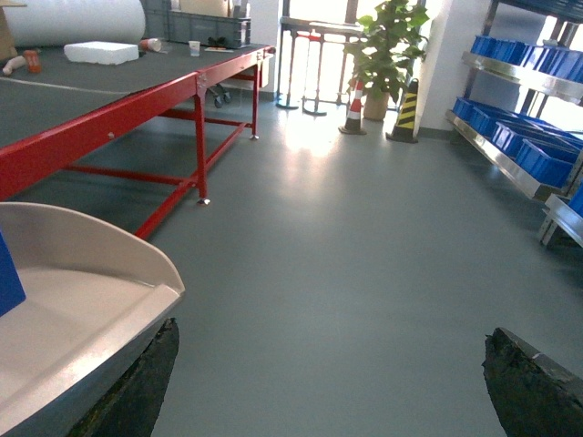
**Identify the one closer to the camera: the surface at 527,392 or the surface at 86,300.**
the surface at 527,392

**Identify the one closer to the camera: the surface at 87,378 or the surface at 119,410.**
the surface at 119,410

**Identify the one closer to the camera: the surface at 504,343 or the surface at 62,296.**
the surface at 504,343

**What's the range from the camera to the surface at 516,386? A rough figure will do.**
8 cm

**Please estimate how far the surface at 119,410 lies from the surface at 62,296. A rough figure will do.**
25 cm

